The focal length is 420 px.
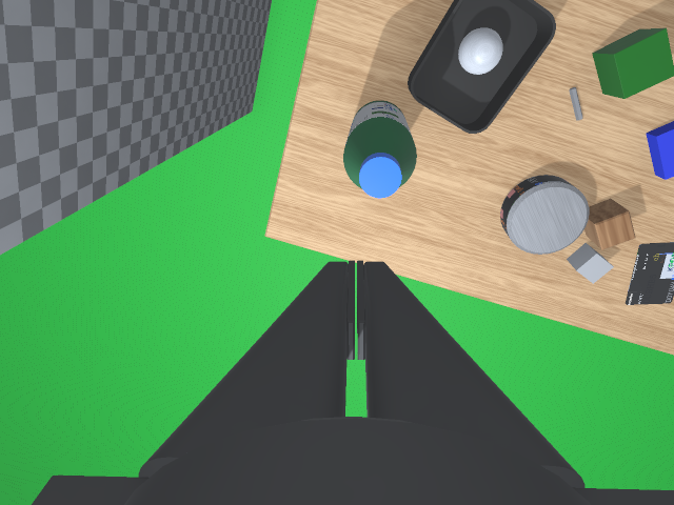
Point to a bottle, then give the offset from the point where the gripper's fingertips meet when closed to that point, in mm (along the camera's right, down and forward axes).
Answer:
[380,144], offset (27, -88, 181)

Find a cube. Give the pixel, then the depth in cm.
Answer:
[589, 263], 47.6 cm

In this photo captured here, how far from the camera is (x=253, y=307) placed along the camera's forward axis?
57.25 inches

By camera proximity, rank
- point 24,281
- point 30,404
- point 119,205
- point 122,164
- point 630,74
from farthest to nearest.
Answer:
point 30,404, point 24,281, point 119,205, point 122,164, point 630,74

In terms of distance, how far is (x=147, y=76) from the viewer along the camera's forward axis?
548mm

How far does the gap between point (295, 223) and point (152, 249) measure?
1033 millimetres

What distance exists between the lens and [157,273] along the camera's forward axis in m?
1.422

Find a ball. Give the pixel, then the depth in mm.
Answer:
[480,51], 376 mm

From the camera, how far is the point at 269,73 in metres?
1.103

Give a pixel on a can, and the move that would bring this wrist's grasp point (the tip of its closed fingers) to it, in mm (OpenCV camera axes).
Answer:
[543,214], offset (216, -49, 317)

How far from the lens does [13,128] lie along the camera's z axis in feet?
1.162

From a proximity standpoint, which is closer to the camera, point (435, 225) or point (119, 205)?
point (435, 225)

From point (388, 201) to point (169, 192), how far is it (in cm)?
98.7

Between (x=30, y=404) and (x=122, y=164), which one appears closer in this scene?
(x=122, y=164)

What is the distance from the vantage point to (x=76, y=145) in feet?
1.455

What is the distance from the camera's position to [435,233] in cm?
50.6

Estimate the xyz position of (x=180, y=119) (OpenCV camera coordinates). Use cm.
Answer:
(-25.9, -22.1, 69.1)

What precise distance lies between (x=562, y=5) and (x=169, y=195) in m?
1.158

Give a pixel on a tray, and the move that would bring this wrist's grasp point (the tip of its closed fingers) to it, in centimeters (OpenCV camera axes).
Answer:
(492,87), offset (15.2, -17.6, 29.4)

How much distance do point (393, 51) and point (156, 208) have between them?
1092 mm

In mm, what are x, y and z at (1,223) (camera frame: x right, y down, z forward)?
(-299, -26, 372)

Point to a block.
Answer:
(634, 62)

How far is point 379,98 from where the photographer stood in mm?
441
